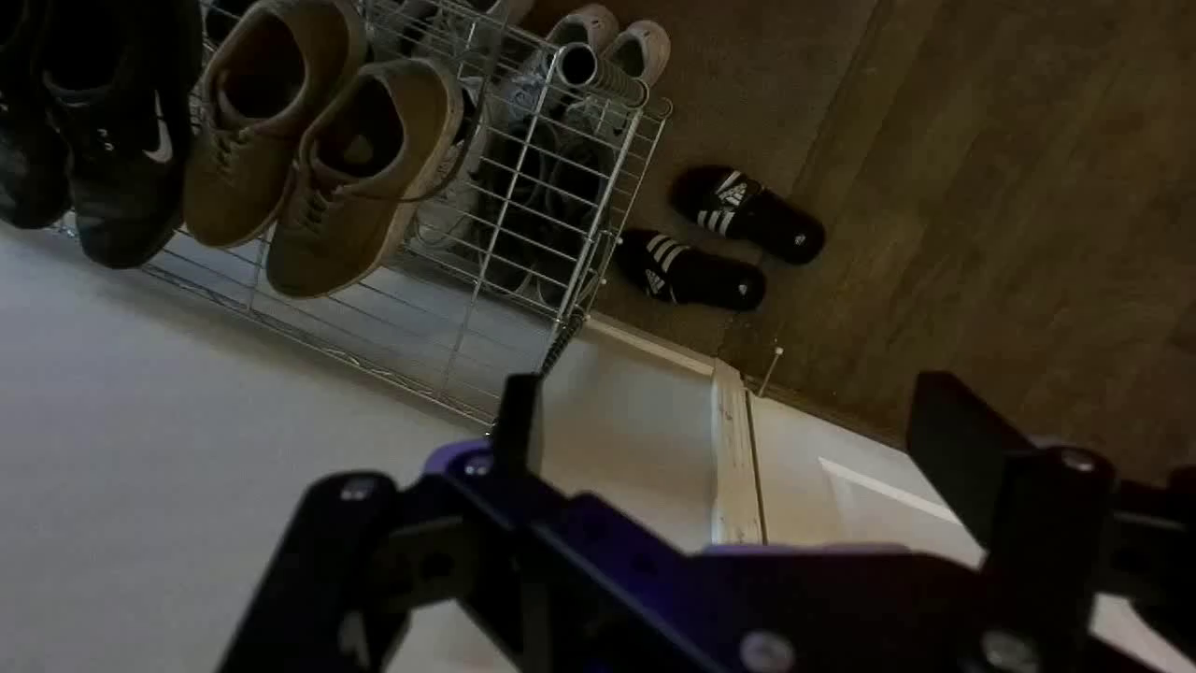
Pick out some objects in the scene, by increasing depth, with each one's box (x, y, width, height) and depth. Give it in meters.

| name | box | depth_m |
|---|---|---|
| black sneaker | [40, 0, 162, 268] | 0.572 |
| tan shoe | [183, 0, 184, 248] | 0.602 |
| tan shoe | [266, 59, 197, 238] | 0.620 |
| black sneaker | [0, 0, 69, 229] | 0.630 |
| black slide sandal | [672, 165, 153, 100] | 1.101 |
| black slide sandal | [615, 229, 151, 82] | 1.129 |

